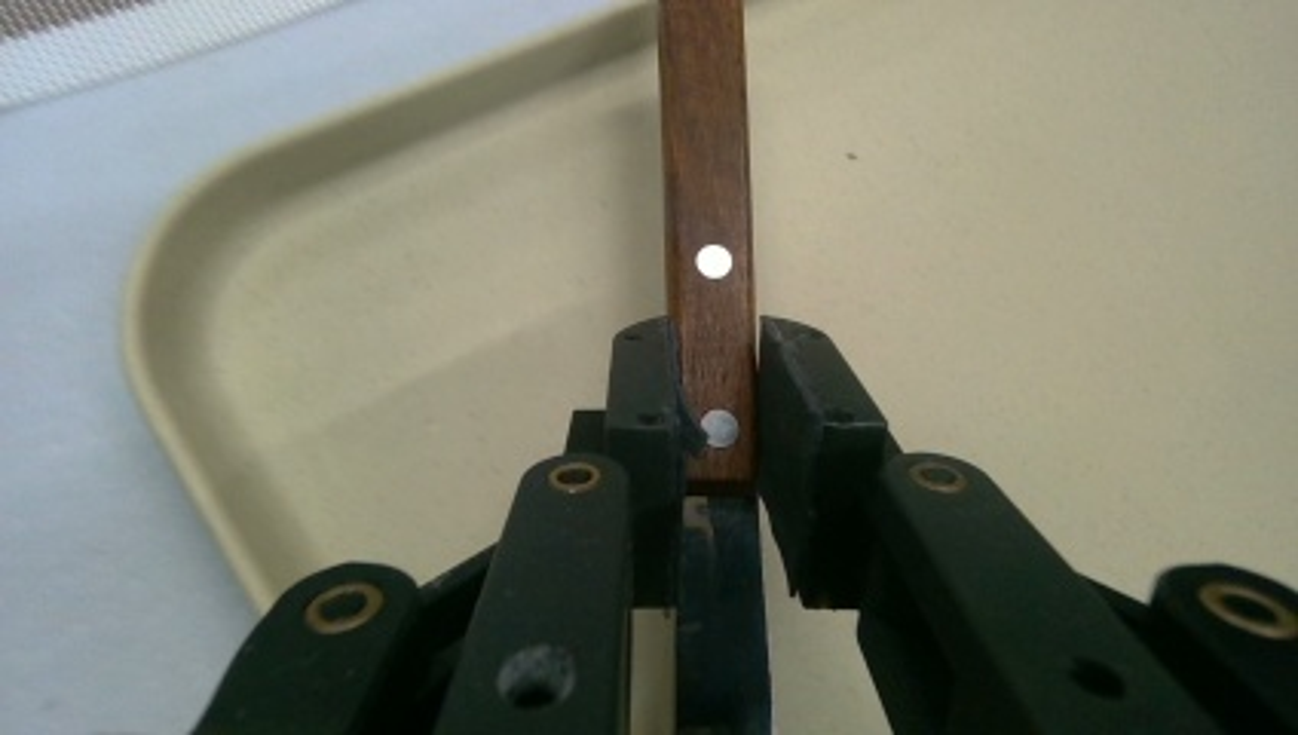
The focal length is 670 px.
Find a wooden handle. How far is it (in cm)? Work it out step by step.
Pixel: (705, 148)
Edge pixels: (668, 247), (751, 244)
Size in the image = √((751 − 668)² + (247 − 244)²) = 83 px
Actual size ≈ 1.2 cm
Distance from the camera = focal length × actual size ÷ size in the image = 670 × 1.2 ÷ 83 = 9.7 cm
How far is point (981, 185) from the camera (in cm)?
16.3
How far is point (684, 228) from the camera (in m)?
0.099
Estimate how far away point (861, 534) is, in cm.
7.7
